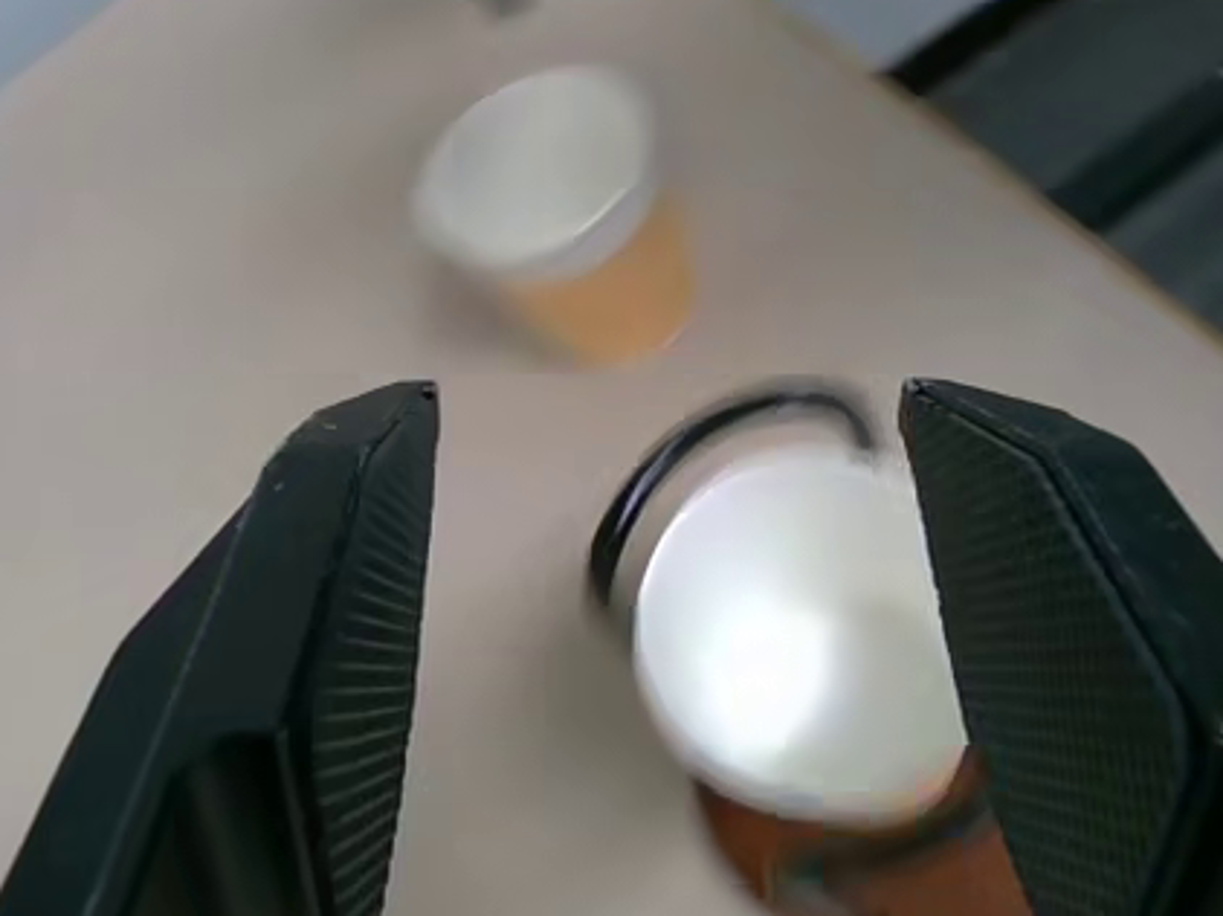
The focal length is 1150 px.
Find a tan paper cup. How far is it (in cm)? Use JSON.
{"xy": [540, 195], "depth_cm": 33.3}
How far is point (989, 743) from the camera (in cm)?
8.6
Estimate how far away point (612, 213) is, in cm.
33.2
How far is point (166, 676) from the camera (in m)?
0.064
